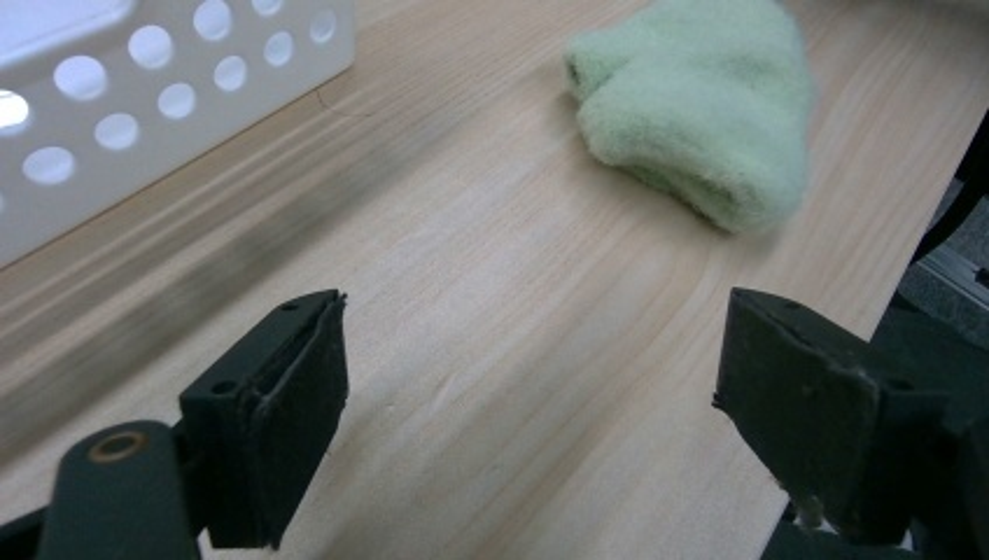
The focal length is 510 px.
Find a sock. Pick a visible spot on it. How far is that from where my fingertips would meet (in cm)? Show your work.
Where the fingertips would meet: at (537, 313), depth ≈ 11.4 cm
Sock: at (703, 106), depth ≈ 15.0 cm
Forward = object depth − fingertip depth = 15.0 − 11.4 = 3.6 cm
Right of the fingertips ≈ 5.3 cm
Down from the fingertips ≈ -5.9 cm
Total distance = √(forward² + right² + down²) = √(3.6² + 5.3² + (-5.9)²) = 8.7 cm
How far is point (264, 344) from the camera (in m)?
0.073
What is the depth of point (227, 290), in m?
0.126
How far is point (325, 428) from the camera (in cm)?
8.4
